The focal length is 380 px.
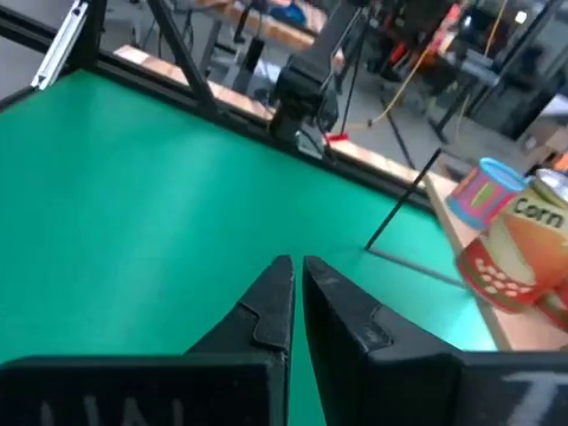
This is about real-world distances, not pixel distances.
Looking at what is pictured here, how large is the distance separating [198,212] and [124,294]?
153 mm

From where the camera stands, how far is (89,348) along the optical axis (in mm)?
295

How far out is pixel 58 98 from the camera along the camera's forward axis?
20.98 inches

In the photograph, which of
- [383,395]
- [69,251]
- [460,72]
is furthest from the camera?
[460,72]

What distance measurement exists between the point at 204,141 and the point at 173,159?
0.087 m

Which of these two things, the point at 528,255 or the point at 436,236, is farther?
the point at 436,236

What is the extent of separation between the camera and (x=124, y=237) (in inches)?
15.50

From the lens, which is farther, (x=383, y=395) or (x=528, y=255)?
(x=528, y=255)

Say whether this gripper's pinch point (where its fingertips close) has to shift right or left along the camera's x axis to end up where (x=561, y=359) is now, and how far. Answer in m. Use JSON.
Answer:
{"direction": "right", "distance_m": 0.021}

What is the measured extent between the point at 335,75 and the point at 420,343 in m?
0.652

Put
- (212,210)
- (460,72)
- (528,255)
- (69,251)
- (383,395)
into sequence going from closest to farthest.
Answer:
(383,395), (528,255), (69,251), (212,210), (460,72)

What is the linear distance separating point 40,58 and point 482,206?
0.674 m

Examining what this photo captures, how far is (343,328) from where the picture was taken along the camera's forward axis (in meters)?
0.069

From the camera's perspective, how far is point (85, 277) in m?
0.340

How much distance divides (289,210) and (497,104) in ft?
16.007

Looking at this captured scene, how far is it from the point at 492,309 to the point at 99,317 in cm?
32.1

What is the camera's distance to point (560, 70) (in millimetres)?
4264

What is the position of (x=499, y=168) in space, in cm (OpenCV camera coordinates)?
(23.3, -4.8, 42.3)

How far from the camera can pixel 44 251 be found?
0.342m

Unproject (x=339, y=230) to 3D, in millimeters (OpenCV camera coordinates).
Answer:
(81, 25, 576)

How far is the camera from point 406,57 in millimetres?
4333

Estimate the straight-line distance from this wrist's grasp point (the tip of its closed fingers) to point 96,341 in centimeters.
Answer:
26.2

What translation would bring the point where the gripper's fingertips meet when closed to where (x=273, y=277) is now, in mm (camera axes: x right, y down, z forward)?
(-9, -3, -20)

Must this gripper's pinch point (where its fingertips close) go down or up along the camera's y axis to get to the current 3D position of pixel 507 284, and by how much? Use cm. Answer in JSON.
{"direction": "down", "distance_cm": 3.6}

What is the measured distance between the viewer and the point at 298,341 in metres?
0.389

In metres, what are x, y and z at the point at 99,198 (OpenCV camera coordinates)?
(-0.205, -0.016, 0.421)

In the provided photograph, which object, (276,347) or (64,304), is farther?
(64,304)
